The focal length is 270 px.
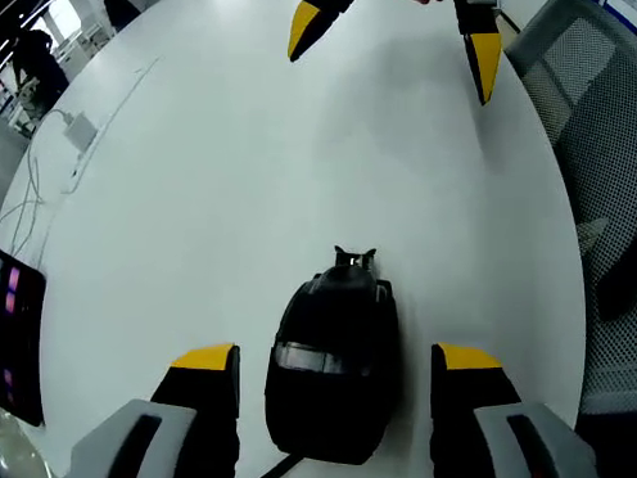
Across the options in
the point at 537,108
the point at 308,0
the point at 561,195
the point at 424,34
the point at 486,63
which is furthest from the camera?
the point at 424,34

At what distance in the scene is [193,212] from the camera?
0.214 meters

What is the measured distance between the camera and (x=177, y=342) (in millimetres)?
175

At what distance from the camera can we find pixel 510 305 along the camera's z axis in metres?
0.155

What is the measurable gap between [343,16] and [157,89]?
307 mm

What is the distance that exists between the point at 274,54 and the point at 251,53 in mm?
40

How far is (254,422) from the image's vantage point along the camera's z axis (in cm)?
14.9

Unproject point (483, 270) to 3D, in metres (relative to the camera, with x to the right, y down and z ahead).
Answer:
(0.117, 0.024, 0.168)

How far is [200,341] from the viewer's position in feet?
0.571

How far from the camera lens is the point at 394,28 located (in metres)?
0.283

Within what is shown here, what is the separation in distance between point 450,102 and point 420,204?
0.126m

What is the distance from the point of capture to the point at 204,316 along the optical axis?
181mm

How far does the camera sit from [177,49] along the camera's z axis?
1.196 feet

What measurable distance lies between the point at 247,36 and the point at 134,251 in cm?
34.8

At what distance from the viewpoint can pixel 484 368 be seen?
7.9cm

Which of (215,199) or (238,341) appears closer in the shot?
(238,341)

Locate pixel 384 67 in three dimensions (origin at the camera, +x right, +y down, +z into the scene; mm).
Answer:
(69, -188, 250)

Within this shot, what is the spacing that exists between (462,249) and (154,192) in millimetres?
277

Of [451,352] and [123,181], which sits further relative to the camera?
[123,181]

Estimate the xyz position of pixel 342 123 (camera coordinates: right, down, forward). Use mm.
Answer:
(20, -102, 226)

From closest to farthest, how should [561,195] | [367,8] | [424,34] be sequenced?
1. [561,195]
2. [424,34]
3. [367,8]

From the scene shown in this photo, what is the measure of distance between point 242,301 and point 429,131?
0.207 meters

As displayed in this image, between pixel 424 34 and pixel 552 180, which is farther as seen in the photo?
pixel 424 34
